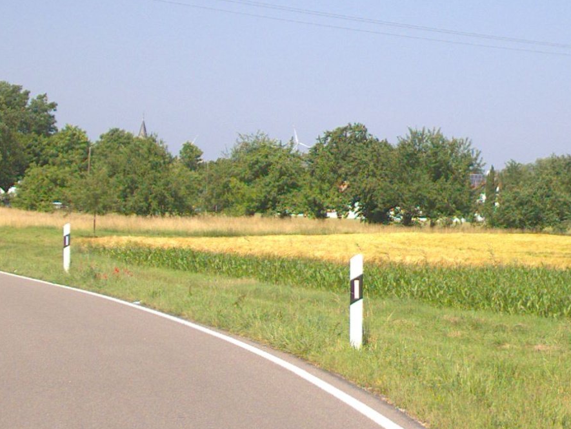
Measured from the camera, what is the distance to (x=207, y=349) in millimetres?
23626

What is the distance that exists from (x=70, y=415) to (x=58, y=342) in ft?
27.9

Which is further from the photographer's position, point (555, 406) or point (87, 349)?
point (87, 349)

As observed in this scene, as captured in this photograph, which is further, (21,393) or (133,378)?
(133,378)

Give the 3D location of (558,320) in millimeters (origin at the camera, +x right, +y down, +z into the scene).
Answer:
(5251, 2029, 42328)

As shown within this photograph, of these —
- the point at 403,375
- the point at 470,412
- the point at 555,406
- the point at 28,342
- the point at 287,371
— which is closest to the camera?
the point at 470,412

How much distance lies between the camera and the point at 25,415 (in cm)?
1634

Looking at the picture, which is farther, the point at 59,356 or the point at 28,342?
the point at 28,342

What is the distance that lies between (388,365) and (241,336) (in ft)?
20.2

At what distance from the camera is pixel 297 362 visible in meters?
21.5

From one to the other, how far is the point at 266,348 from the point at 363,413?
7.43 meters

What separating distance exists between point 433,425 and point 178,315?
15.3 m

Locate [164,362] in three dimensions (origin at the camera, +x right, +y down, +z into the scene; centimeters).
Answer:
(-117, 143, 2155)

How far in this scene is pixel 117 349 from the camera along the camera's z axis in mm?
23543

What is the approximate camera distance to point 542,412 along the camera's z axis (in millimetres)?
16845

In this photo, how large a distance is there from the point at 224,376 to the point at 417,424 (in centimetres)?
469

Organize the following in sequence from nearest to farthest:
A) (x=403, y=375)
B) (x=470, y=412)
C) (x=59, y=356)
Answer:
1. (x=470, y=412)
2. (x=403, y=375)
3. (x=59, y=356)

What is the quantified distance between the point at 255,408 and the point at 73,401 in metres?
1.58

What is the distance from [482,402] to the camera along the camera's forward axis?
1657 cm

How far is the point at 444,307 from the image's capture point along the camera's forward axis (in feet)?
154

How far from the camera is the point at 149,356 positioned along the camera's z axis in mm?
22477

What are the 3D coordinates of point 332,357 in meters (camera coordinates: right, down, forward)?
(0.46, 1.37, 21.41)

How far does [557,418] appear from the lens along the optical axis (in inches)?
659
